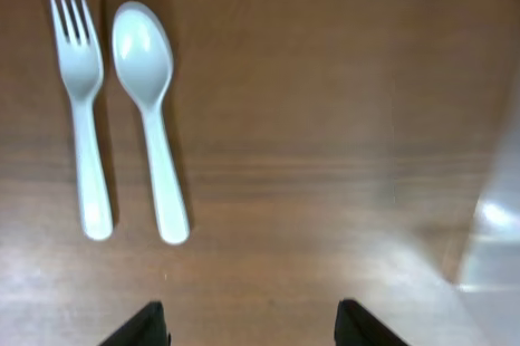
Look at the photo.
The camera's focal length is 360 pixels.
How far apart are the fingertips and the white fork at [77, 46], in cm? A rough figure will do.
Approx. 20 centimeters.

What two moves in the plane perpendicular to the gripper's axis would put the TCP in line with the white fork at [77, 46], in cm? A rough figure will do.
10 centimeters left, 6 centimeters up.

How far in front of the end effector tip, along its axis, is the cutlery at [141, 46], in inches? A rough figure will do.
Approx. 6 inches.

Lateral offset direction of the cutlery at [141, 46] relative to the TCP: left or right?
Left.

